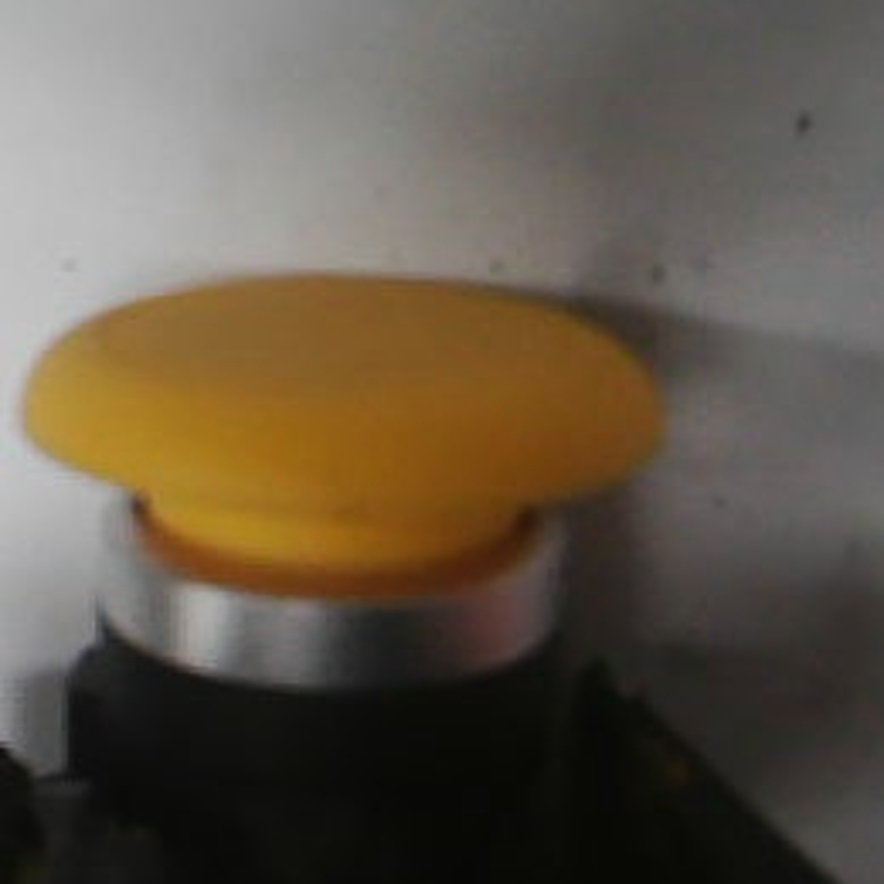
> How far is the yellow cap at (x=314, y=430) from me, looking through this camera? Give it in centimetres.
The yellow cap at (x=314, y=430) appears at a camera distance of 9.7cm.
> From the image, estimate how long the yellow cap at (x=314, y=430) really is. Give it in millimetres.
The estimated length of the yellow cap at (x=314, y=430) is 41mm.
